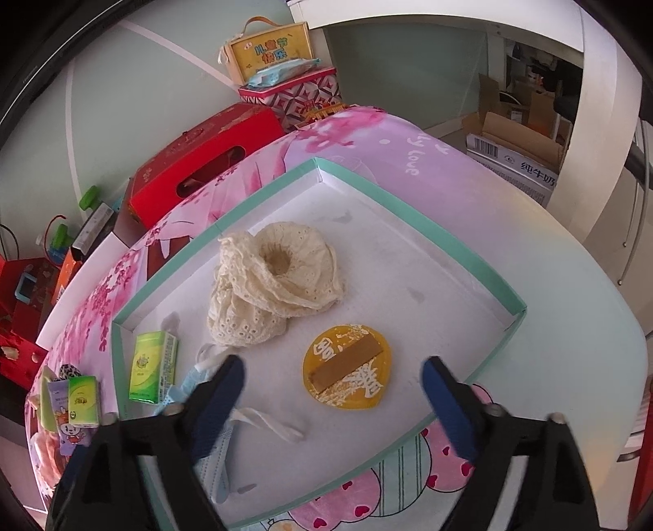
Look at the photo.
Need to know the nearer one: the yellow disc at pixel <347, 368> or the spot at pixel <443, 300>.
It's the yellow disc at pixel <347, 368>.
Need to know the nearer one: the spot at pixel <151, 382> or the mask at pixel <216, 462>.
It's the mask at pixel <216, 462>.
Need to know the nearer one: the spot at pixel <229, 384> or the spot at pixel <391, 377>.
It's the spot at pixel <229, 384>.
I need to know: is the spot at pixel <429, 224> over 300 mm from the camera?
No.
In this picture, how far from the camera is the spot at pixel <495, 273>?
Roughly 125 mm.
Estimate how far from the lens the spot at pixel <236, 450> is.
Depth: 140 mm.
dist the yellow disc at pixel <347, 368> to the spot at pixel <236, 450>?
I get 102 mm.
